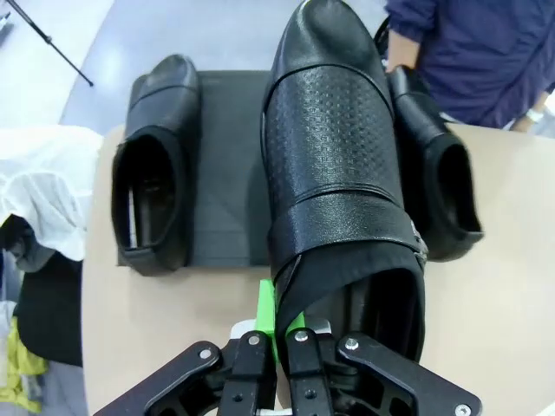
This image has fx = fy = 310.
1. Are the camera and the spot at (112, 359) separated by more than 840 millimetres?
No.
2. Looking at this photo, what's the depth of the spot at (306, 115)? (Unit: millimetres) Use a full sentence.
The camera is separated from the spot at (306, 115) by 134 millimetres.
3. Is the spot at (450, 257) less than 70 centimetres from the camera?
Yes.
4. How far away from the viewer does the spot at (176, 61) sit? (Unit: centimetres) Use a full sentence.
The camera sees the spot at (176, 61) at a depth of 35.1 centimetres.
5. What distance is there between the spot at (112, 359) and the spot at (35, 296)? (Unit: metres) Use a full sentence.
A straight line from the spot at (112, 359) to the spot at (35, 296) would be 0.731 metres long.
